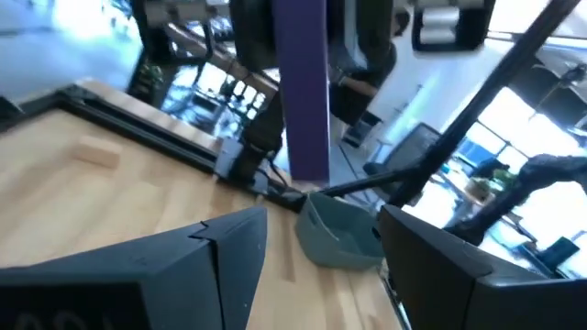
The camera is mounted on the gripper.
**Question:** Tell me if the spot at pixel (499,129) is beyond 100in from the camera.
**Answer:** yes

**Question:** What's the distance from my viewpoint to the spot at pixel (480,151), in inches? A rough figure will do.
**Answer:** 151in

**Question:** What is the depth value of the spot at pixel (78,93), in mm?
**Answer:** 588mm

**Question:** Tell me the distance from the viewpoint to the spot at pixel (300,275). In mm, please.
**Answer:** 528mm

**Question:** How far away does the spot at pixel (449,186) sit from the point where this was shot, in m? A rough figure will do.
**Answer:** 3.61m

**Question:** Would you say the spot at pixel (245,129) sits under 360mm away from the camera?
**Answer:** no

